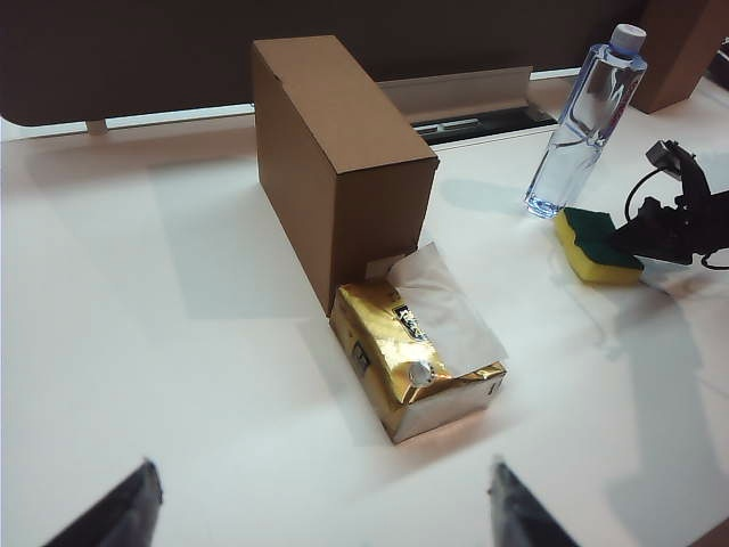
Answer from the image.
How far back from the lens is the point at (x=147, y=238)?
21.8 in.

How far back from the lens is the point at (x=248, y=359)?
18.3 in.

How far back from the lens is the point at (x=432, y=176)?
17.0 in.

